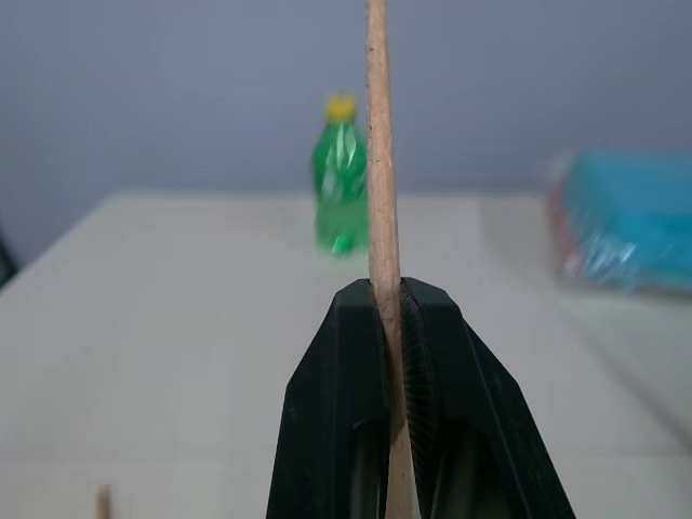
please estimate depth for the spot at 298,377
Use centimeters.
About 6.7 cm from the camera.
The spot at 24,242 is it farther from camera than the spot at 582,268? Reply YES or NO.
YES.
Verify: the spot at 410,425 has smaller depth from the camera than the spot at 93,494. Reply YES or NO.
YES.
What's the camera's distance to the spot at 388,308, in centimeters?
Somewhere near 8.8 cm.
